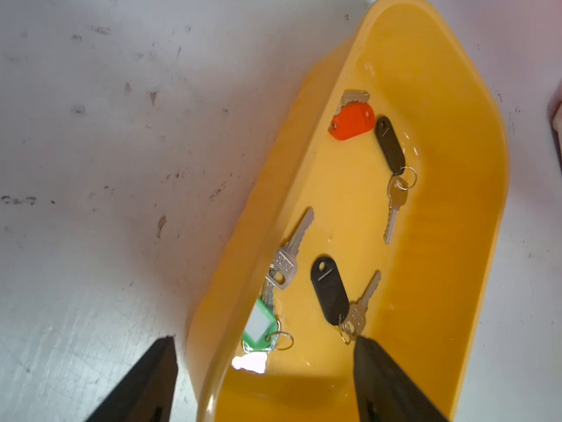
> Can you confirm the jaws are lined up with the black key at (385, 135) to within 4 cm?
No
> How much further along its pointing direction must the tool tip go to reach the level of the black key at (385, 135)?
Approx. 16.3 cm
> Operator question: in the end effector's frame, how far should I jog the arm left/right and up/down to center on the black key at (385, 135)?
9.9 cm right; 2.3 cm up
